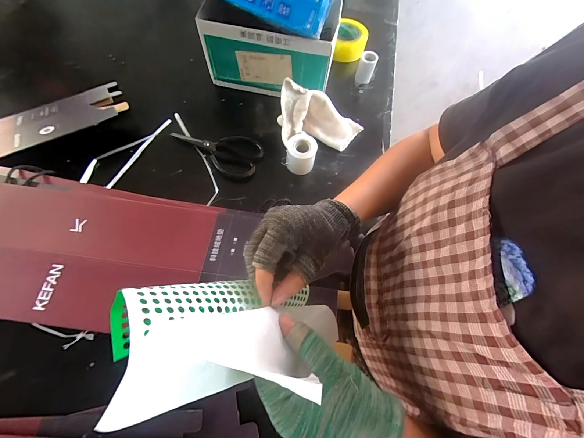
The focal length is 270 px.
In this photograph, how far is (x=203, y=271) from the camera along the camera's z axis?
0.400 meters

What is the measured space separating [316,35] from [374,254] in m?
0.460

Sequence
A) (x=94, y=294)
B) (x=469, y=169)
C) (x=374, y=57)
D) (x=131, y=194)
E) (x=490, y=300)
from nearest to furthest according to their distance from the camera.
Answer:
1. (x=490, y=300)
2. (x=469, y=169)
3. (x=94, y=294)
4. (x=131, y=194)
5. (x=374, y=57)

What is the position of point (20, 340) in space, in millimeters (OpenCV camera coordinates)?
(-453, 202, 451)

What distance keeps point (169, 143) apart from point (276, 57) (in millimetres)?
316

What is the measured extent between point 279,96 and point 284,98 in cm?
11.0

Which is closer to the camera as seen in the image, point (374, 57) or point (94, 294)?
point (94, 294)

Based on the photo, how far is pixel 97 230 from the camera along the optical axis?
426 mm

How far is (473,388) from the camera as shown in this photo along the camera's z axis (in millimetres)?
189

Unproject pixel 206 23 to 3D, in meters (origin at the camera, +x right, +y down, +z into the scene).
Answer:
(-0.183, -0.417, 0.578)

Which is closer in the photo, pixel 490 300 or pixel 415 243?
pixel 490 300

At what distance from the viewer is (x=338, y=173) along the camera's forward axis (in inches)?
24.76

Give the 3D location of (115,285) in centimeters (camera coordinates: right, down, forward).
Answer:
(-25.4, 9.5, 38.9)

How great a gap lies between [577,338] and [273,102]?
0.721 m

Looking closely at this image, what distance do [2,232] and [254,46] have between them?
57.0 cm

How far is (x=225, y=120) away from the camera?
744 millimetres

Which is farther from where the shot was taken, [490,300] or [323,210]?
[323,210]

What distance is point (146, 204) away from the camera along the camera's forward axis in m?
0.451

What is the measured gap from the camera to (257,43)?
0.595 meters

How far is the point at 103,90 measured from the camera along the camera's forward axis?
26.66 inches

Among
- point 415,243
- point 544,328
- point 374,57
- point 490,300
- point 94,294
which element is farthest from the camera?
point 374,57

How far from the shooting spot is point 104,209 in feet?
1.443

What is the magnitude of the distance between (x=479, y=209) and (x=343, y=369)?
165 millimetres
